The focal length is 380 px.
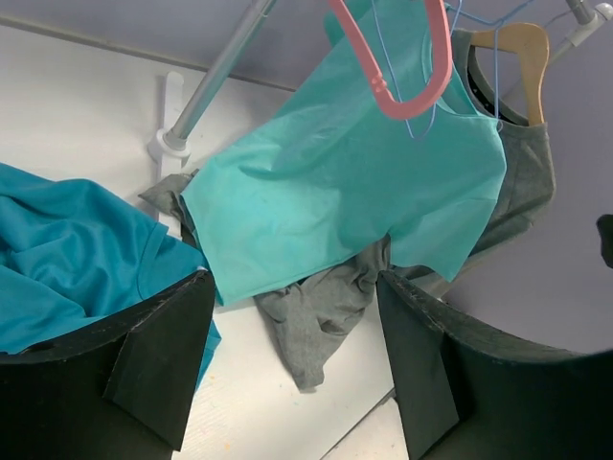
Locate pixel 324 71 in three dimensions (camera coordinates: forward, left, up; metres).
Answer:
(0.686, -0.028, 0.301)

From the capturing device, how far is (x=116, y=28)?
0.645 meters

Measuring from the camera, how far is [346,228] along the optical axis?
65.8cm

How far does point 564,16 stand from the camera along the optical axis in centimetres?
59.7

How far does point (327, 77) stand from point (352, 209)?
24.8cm

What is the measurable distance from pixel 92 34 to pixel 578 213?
0.927 m

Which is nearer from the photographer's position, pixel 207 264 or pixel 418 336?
pixel 418 336

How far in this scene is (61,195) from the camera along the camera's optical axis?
1.259 ft

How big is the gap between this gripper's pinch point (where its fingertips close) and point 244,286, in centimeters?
34.7

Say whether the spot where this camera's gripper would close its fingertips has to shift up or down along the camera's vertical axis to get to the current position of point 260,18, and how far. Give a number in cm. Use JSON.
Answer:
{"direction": "up", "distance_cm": 26.4}

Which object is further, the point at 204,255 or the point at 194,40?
the point at 194,40

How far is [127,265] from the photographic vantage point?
0.382m

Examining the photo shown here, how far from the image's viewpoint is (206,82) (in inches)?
18.90

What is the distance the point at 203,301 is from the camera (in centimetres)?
13.3

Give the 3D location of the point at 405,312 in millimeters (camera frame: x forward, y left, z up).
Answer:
(105, -27, -22)

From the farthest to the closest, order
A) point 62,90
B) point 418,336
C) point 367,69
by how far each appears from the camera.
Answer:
1. point 62,90
2. point 367,69
3. point 418,336

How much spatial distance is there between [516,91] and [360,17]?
0.971 ft

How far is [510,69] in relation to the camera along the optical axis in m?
0.618

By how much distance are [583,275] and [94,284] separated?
80.8 centimetres

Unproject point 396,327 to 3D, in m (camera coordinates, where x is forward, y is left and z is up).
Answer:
(0.118, -0.027, -0.029)

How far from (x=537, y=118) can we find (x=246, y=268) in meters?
0.498

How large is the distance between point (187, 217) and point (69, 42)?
36.1 centimetres

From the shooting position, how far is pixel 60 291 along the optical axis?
1.061 ft

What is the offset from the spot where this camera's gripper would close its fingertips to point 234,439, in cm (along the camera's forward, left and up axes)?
(24.2, 7.3, -19.8)

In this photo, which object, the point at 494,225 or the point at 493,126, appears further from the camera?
the point at 494,225

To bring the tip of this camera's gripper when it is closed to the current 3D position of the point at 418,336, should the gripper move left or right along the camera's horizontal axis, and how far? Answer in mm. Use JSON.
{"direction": "right", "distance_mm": 33}

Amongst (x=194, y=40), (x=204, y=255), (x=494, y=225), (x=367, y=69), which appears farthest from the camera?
(x=194, y=40)
